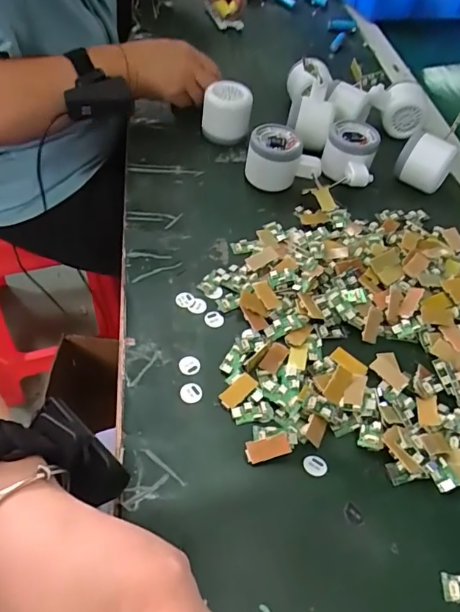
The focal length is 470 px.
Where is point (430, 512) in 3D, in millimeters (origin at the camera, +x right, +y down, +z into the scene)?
(141, 145, 332)

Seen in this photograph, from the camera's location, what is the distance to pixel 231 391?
0.372 m

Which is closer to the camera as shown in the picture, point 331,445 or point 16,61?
point 331,445

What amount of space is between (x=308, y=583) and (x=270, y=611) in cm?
3.0

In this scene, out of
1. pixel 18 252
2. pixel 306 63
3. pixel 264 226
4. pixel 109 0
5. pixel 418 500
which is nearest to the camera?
pixel 418 500

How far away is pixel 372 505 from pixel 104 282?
0.672m

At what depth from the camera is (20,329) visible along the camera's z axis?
1292 mm

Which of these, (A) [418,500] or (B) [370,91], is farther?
(B) [370,91]

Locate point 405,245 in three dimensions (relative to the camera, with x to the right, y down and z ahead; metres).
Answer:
(0.186, -0.064, 0.501)

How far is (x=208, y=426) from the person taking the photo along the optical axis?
352 millimetres

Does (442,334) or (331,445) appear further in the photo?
(442,334)

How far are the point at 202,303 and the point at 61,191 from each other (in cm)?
43.6

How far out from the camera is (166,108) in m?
0.633

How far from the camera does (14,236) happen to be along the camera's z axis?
2.636 ft

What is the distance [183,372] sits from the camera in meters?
0.381

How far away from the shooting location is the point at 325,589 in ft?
0.972

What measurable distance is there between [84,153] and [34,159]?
108 mm

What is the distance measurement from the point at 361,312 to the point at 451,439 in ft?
0.421

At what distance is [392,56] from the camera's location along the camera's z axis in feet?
2.985

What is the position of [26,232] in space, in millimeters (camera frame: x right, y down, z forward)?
(-339, -122, 785)

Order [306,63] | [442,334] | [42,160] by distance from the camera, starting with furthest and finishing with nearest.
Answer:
[42,160], [306,63], [442,334]

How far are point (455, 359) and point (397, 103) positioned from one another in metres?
0.434

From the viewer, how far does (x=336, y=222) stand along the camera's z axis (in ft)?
1.725
